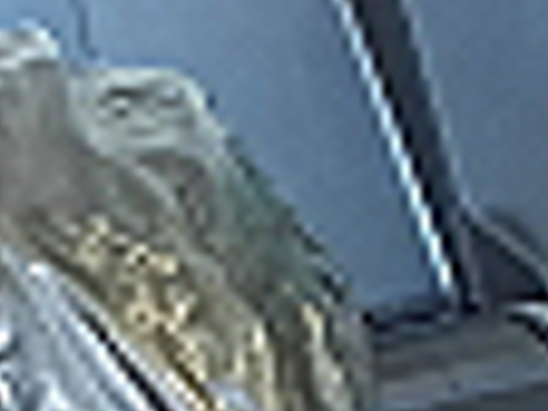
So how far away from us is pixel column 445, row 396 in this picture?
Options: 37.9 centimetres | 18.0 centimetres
37.9 centimetres
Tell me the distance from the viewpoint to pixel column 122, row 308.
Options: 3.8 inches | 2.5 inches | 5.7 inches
5.7 inches
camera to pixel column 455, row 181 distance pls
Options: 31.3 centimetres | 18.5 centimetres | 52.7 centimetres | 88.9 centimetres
52.7 centimetres
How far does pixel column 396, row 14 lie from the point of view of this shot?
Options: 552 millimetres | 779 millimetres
552 millimetres
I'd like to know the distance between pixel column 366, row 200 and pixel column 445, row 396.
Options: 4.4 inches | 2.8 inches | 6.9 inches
6.9 inches
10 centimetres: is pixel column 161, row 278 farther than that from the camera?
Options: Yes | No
Yes
